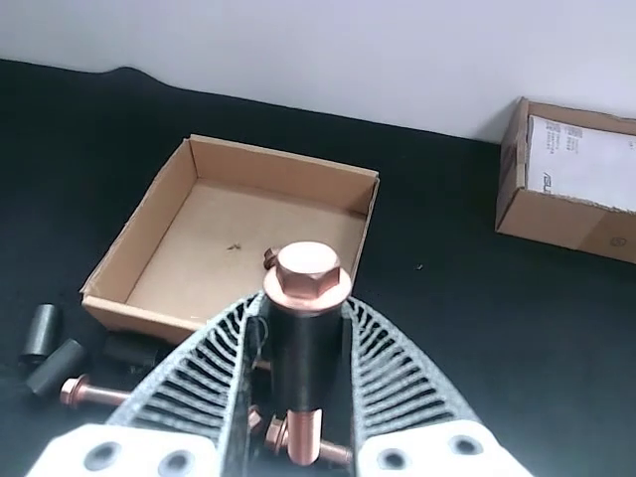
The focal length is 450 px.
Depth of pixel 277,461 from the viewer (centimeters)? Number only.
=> 25.8
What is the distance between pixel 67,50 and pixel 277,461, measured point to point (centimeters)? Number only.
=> 49.4
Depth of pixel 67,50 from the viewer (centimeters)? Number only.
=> 50.2
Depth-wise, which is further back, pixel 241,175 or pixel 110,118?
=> pixel 110,118
